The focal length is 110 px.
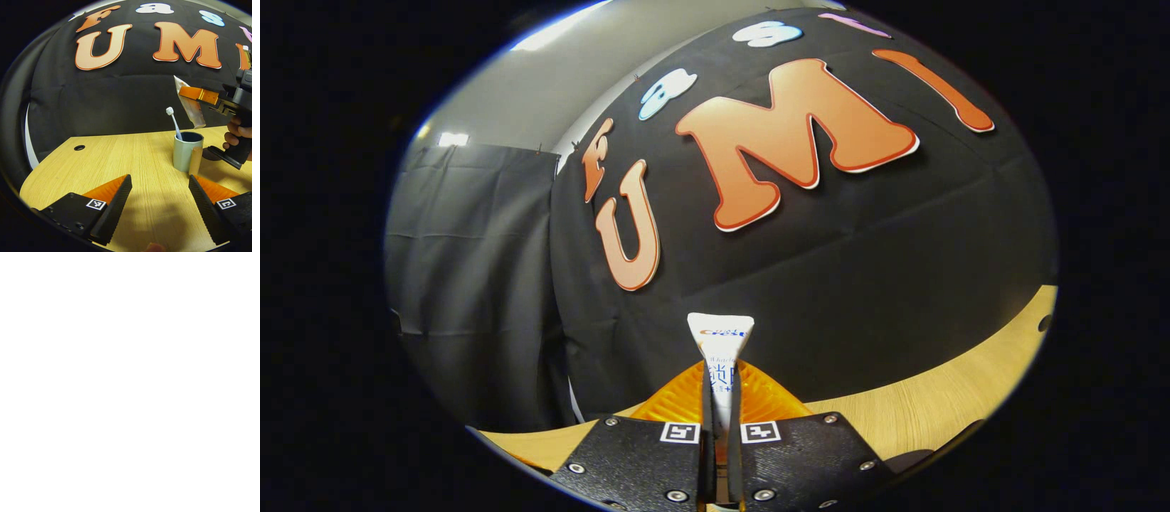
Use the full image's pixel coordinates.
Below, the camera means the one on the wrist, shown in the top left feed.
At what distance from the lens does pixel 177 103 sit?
0.51 metres

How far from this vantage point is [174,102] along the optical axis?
50.6 cm

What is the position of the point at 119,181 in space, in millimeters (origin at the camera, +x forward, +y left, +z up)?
(126, 13, -78)

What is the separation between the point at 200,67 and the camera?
0.40 metres

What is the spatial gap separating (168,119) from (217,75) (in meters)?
0.41

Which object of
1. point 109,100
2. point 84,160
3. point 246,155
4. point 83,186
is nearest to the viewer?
point 246,155

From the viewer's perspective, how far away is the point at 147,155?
38.9 cm

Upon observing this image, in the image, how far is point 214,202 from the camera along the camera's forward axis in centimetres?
5.1

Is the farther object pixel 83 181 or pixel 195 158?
pixel 83 181

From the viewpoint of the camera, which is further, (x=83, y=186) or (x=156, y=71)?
(x=156, y=71)

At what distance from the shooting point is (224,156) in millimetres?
134

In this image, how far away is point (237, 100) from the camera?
0.09 m

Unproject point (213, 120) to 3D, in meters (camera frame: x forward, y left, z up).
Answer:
(0.520, -0.519, 0.044)

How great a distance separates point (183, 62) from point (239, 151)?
1.664ft

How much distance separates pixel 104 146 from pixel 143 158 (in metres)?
0.20

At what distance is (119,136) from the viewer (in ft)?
1.95

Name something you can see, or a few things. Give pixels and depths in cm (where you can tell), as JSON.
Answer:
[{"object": "toothpaste", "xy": [191, 107], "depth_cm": 19.6}, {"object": "cup", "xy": [186, 151], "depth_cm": 24.1}, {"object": "table", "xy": [129, 154], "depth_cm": 41.7}, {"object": "toothbrush", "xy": [174, 123]}]

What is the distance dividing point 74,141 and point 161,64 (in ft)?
2.06
